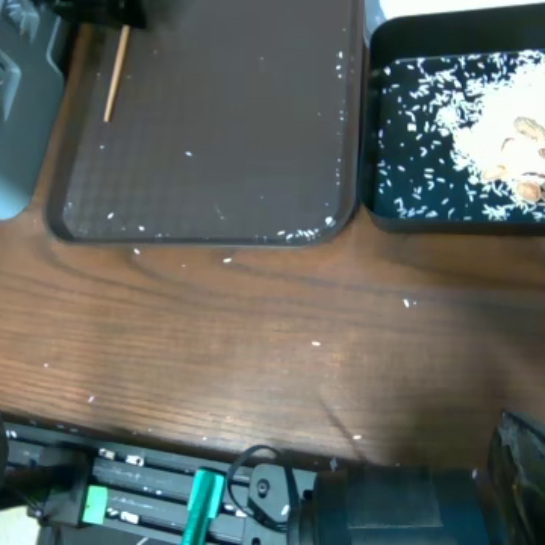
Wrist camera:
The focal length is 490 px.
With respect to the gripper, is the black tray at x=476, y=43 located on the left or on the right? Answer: It's right for the black tray at x=476, y=43.
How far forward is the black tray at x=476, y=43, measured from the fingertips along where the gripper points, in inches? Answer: Still 15.0 inches.
